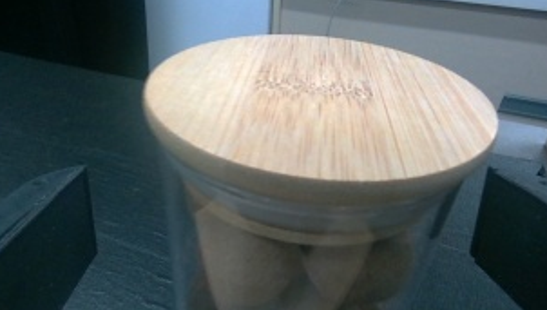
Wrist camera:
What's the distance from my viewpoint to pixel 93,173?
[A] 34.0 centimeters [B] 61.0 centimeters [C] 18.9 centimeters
[C]
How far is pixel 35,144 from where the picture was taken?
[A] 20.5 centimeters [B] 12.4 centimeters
[A]
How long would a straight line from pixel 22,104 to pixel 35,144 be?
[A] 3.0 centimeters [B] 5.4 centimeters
[B]
